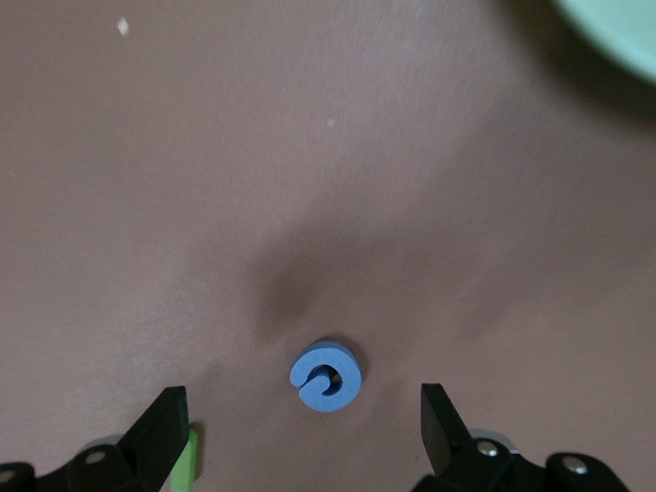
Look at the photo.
The spot at (178, 463) is how far from the camera, in cm?
It's 19.2 centimetres away.
What's the camera depth reading for the spot at (341, 262), in cm?
About 18.1 centimetres.
Any idea how far the spot at (231, 99) is from the spot at (506, 457), in cm?
Estimated: 16.4 centimetres.
What depth does the camera see the spot at (506, 457) at, in cm?
It's roughly 10.0 centimetres from the lens.
What's the depth of the spot at (351, 163) in this frame, in cm?
It's about 17.4 centimetres away.
Looking at this photo, what's the depth of the spot at (231, 99), in cm?
That's 17.2 centimetres.
Let me know the depth of the spot at (465, 182). Report lengths in cm.
Approximately 17.3 centimetres.
what depth is the spot at (607, 393) at
Report lengths in cm.
Looks like 18.5 centimetres.
